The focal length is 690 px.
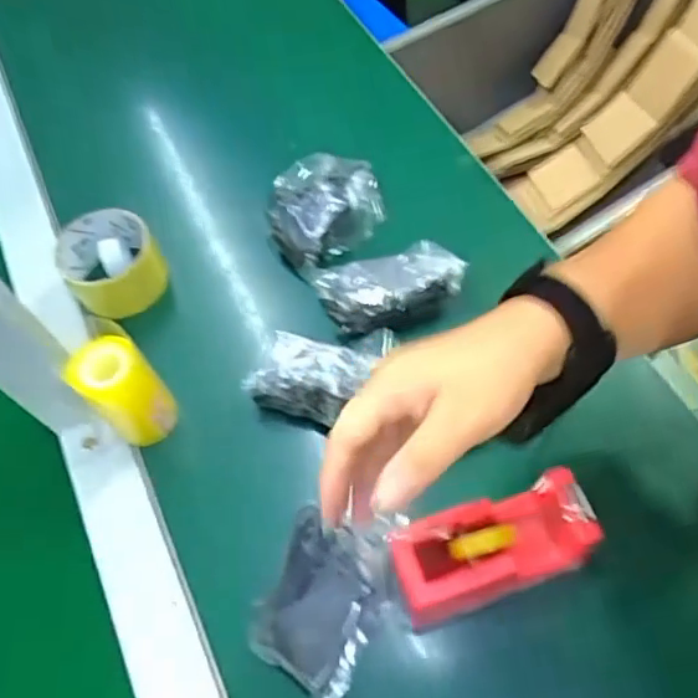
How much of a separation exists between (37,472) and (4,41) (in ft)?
5.072

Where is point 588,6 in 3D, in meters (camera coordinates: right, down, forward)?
(0.331, -0.474, 0.907)

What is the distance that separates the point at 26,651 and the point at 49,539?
0.257 feet

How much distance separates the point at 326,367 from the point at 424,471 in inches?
9.56

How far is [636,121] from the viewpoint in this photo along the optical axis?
2.842 feet

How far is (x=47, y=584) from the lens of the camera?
555 millimetres

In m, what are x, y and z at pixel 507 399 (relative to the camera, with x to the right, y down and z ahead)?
(0.075, 0.023, 0.325)

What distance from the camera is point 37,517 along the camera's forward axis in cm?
55.4

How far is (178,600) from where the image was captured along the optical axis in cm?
51.8

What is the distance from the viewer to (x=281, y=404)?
1.827 ft

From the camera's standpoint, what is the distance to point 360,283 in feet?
1.935

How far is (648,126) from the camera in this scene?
0.858 m

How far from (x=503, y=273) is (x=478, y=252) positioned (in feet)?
0.139

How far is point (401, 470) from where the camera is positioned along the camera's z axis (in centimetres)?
31.5

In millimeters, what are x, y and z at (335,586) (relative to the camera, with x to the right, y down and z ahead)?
(-8, 158, 482)

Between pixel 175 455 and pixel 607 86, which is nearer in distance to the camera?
pixel 175 455

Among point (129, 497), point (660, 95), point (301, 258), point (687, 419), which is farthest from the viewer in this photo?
point (660, 95)

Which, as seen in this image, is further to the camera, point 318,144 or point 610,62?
point 318,144

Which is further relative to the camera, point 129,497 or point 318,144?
point 318,144

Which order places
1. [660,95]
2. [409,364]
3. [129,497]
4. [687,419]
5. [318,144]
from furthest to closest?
[318,144] → [660,95] → [129,497] → [687,419] → [409,364]

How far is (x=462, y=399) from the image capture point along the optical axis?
0.322 m

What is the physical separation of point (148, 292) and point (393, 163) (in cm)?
36.2

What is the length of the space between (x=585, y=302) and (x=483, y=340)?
0.064 m
